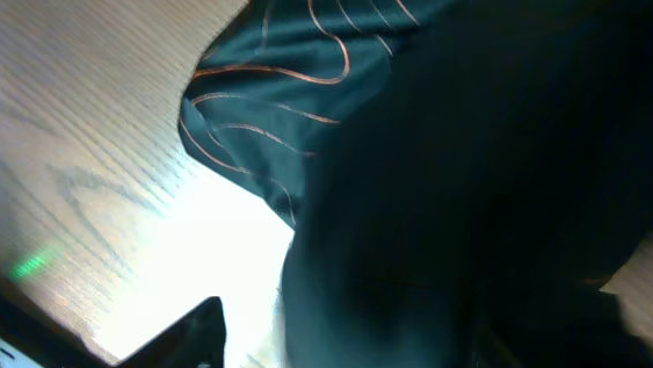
Of the spot at pixel (507, 95) and the spot at pixel (147, 124), the one with the larger depth is the spot at pixel (147, 124).
Of the spot at pixel (34, 56) and the spot at pixel (583, 136), the one with the larger depth is the spot at pixel (34, 56).
Of the spot at pixel (147, 184) and the spot at pixel (522, 343), the one with the larger depth is the spot at pixel (147, 184).
From the lens, the spot at pixel (4, 8) is about 9.0 inches away.
In the real scene, the spot at pixel (522, 343) and the spot at pixel (4, 8) are separated by 12.1 inches, point to point.
